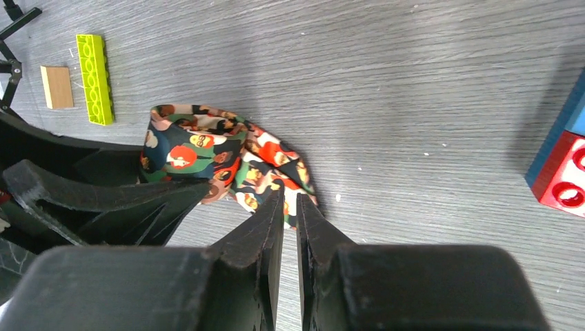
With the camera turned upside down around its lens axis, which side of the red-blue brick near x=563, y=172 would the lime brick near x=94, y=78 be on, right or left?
Right.

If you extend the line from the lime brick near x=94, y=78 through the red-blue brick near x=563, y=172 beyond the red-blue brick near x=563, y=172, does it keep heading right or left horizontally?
Right.

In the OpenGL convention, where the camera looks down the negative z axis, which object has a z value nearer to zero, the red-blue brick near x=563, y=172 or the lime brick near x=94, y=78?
The red-blue brick.

